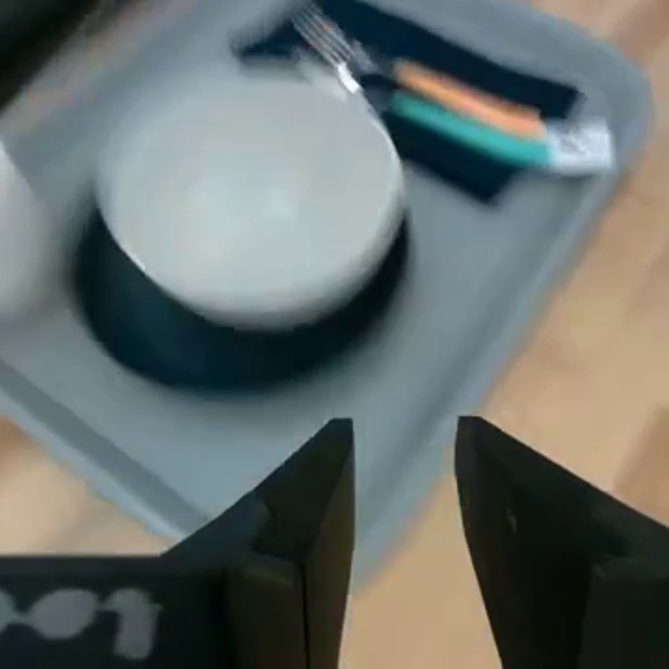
Horizontally speaking, is the orange-handled fork at (x=504, y=114) right of the tool tip? Yes.
How far does the orange-handled fork at (x=504, y=114) lie from the point of view of this shot (meters)? A rough figure will do. About 0.42 metres.
how far in front of the tool tip is the dark navy napkin at (x=387, y=34), along the approach
I need it in meters. A rough figure will do. About 0.43 metres.
